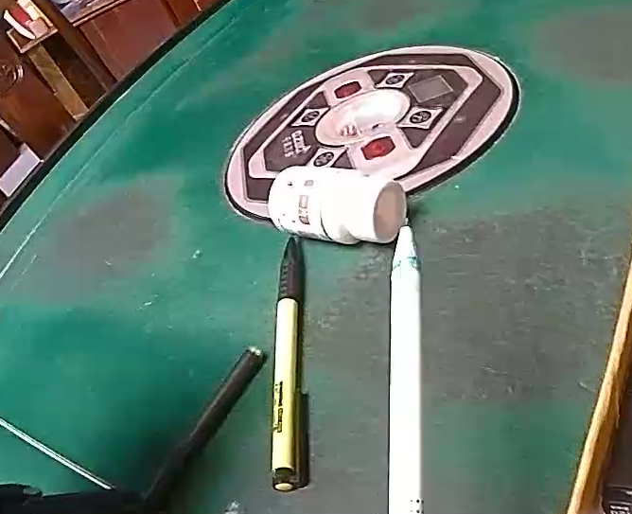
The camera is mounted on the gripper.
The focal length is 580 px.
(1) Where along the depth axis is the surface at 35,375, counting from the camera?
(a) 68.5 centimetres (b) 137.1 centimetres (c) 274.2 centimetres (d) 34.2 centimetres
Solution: (d) 34.2 centimetres
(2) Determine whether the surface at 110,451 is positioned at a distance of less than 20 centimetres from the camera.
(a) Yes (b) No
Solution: (b) No
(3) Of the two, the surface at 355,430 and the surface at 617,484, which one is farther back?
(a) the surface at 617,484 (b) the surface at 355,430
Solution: (b) the surface at 355,430
